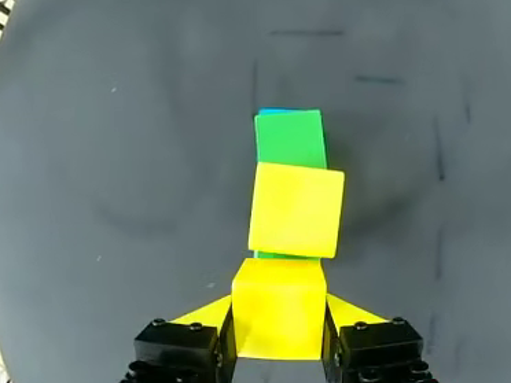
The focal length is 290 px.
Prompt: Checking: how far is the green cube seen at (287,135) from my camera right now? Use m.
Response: 0.127 metres

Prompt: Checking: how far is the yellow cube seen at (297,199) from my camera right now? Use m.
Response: 0.097 metres

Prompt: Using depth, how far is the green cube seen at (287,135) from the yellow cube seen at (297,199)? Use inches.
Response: 1.6 inches

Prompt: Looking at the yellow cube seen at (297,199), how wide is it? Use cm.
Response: 2.9 centimetres

